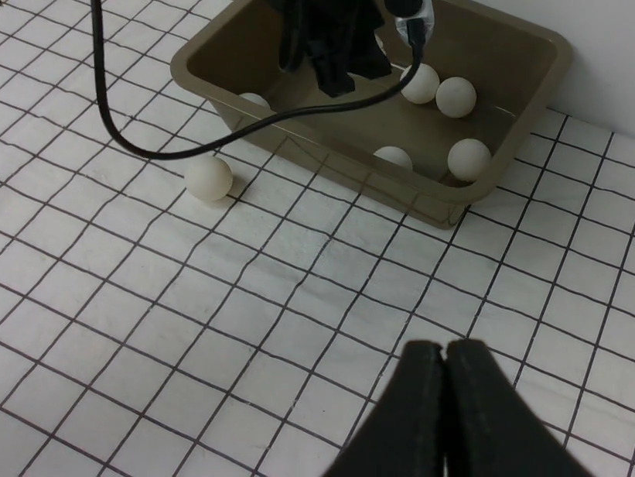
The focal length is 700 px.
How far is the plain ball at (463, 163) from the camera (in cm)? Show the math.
Physical span: about 4.0 cm
Edges: (453, 175), (482, 143)
Span in pixels = sqrt((482 - 453)^2 + (175 - 143)^2) = 43 px
Distance from the camera = focal length * physical span / span in pixels = 700 * 4.0 / 43 = 65.1 cm
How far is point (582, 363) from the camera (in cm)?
55.3
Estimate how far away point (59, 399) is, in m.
0.522
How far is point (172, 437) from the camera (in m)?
0.506
